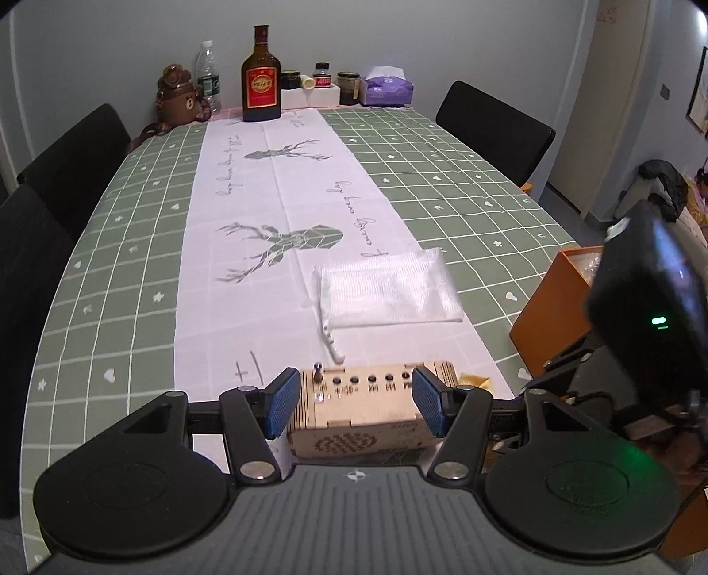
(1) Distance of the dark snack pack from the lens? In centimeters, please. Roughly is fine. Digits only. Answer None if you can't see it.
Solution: None
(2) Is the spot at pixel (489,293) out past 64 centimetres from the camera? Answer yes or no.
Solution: No.
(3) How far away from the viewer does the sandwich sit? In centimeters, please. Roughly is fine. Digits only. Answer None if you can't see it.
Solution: None
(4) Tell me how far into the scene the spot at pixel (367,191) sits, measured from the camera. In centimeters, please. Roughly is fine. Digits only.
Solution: 50
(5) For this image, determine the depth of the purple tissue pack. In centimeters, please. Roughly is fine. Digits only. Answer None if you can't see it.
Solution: 83
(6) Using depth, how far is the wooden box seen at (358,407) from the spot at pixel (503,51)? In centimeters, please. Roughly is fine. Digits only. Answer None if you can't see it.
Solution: 130
